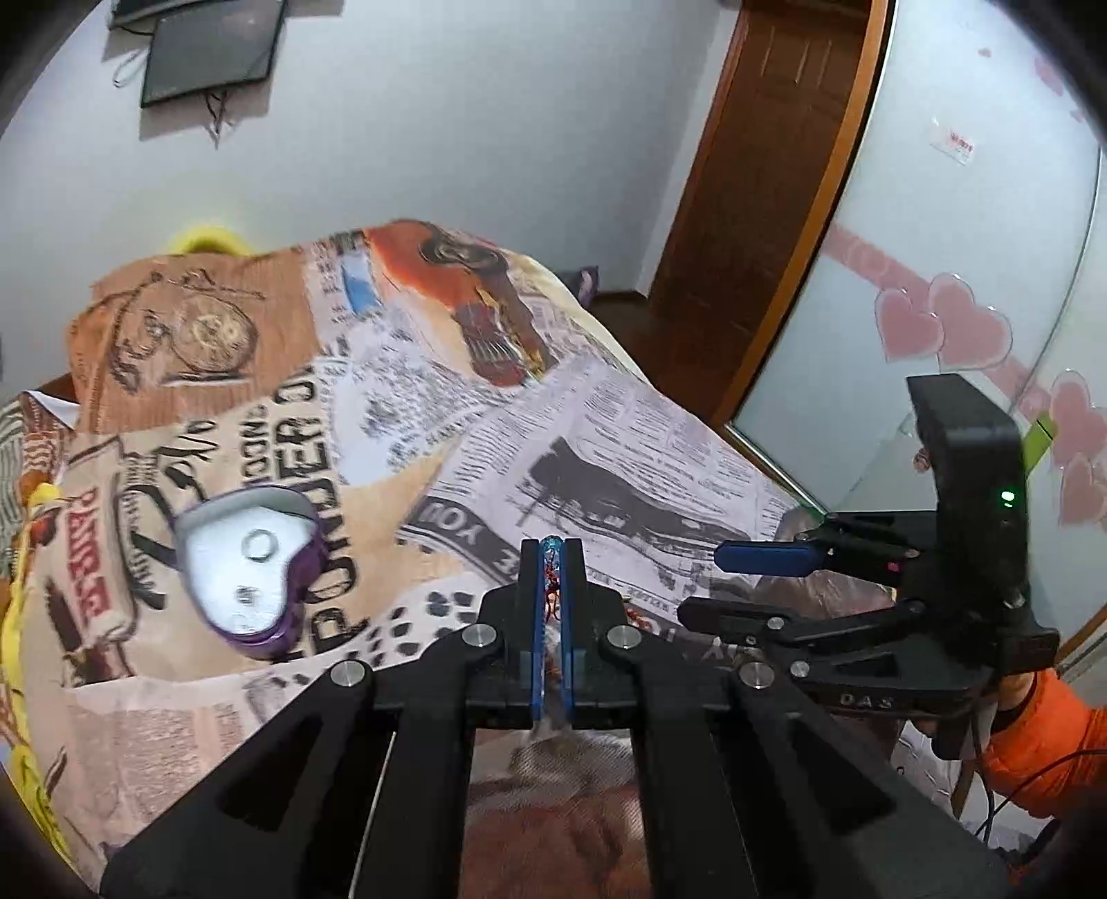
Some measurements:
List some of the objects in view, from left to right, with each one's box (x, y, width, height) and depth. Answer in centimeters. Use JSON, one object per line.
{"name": "purple heart-shaped box", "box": [173, 485, 154, 175], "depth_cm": 20.3}
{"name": "silver ring", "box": [241, 528, 38, 35], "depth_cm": 20.0}
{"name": "brown wooden door", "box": [643, 0, 223, 420], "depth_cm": 155.2}

